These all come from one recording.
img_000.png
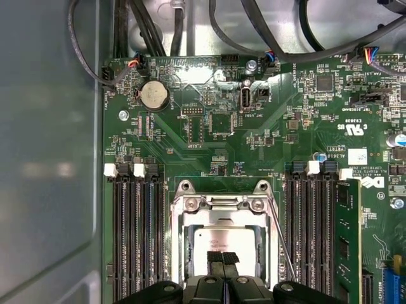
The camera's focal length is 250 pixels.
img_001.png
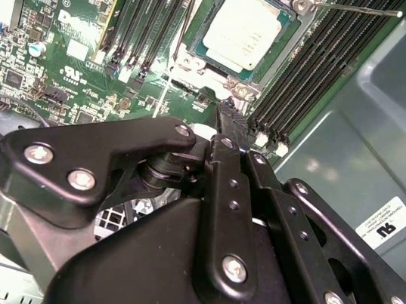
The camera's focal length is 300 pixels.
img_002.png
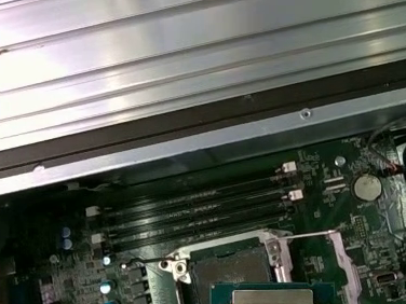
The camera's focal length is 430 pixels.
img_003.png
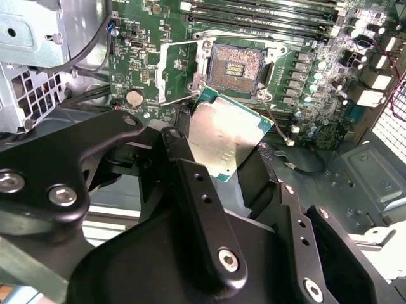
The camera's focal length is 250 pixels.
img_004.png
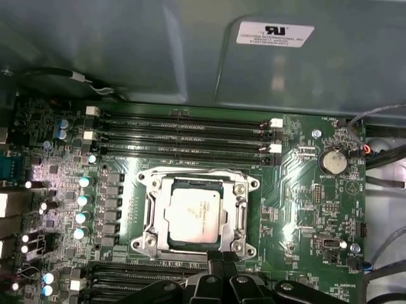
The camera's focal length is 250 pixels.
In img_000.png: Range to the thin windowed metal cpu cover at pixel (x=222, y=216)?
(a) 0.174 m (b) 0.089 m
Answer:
a
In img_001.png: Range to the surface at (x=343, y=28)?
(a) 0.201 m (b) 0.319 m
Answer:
a
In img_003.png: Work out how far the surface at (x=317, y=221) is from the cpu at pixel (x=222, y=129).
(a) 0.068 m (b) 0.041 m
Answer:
a
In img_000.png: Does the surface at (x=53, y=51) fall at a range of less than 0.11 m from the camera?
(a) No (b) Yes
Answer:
a
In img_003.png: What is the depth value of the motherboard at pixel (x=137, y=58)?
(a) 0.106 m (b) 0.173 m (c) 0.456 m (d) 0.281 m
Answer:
d
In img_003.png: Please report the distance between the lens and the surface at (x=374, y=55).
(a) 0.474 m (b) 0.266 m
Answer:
b
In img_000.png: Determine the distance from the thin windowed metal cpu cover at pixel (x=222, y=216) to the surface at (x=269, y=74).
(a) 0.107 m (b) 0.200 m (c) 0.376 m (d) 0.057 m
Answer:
a
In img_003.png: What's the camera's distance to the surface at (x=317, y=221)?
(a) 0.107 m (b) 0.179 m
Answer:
a
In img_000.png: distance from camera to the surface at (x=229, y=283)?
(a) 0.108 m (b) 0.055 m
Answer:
a
